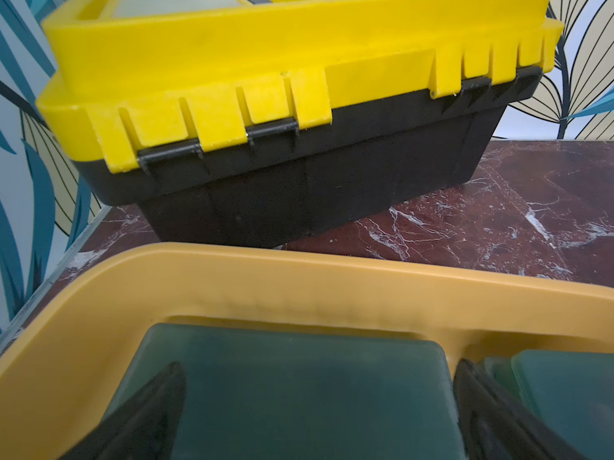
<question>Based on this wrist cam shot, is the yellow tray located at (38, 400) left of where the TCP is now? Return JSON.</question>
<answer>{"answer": true}</answer>
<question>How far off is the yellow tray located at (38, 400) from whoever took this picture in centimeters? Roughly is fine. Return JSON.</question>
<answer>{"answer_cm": 14}</answer>
